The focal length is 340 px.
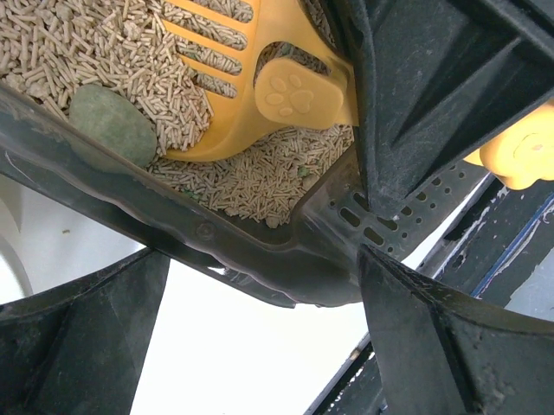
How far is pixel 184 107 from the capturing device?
0.489ft

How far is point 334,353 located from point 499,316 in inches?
9.37

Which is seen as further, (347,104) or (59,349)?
(347,104)

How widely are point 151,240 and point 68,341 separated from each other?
0.05 meters

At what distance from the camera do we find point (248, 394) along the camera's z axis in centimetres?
27.0

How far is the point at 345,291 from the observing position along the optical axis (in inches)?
5.87

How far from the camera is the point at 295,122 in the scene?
0.12 meters

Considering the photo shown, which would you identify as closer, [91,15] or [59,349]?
[59,349]

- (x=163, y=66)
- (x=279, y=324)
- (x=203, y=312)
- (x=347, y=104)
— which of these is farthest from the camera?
(x=279, y=324)

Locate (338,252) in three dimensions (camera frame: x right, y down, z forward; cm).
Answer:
(2.7, 1.8, 14.7)

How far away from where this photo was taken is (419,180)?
0.443ft

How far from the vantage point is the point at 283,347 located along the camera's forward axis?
265mm

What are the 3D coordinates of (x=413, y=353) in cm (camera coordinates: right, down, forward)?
(3.9, 4.1, 9.6)

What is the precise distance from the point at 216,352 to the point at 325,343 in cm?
9.2

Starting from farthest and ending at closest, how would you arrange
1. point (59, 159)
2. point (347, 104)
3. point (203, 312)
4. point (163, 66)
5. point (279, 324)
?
point (279, 324) → point (203, 312) → point (163, 66) → point (347, 104) → point (59, 159)

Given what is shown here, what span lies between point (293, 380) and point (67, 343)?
24.0 centimetres

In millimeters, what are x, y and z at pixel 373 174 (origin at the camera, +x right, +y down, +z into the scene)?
(39, -14, 135)

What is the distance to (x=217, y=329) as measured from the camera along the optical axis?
23.7 centimetres

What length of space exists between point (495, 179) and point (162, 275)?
0.911ft

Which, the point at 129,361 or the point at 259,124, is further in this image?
the point at 259,124

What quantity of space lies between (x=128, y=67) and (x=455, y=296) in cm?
14.5

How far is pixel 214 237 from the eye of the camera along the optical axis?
12.0 cm

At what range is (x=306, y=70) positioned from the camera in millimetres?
108
